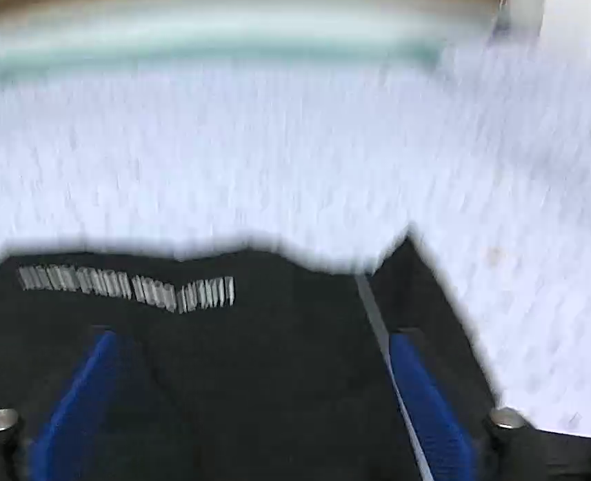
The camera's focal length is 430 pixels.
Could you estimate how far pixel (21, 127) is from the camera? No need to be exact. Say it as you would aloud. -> seventy-five centimetres
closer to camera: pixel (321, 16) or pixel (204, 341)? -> pixel (204, 341)
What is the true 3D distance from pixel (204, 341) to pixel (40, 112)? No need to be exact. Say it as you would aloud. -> eighty-one centimetres
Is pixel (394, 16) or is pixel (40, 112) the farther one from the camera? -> pixel (394, 16)
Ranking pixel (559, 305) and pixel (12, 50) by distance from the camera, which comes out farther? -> pixel (12, 50)
